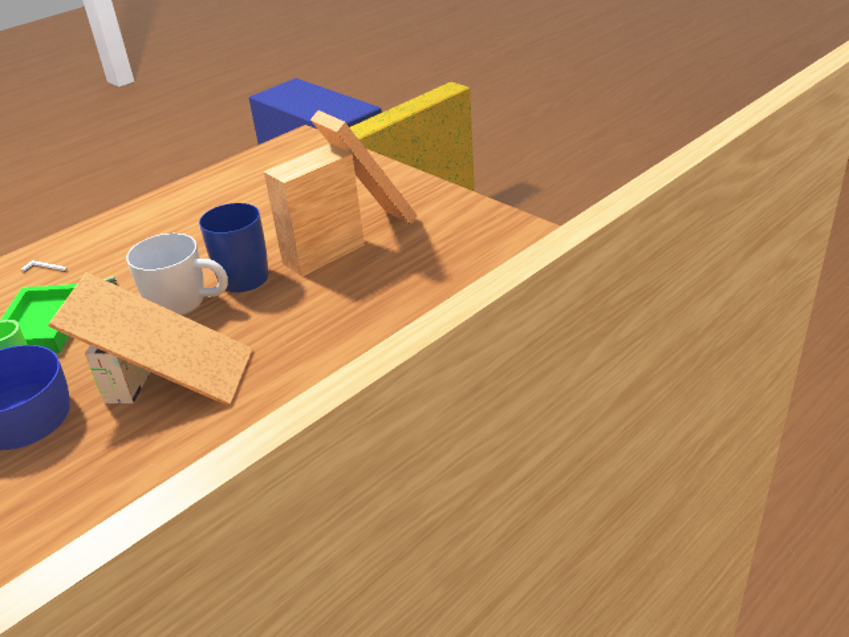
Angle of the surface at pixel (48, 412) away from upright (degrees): 5
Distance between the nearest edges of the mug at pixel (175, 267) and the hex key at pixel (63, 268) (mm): 139
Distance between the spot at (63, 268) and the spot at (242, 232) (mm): 266
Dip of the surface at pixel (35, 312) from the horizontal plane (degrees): 0
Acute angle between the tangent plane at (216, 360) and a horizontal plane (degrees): 33
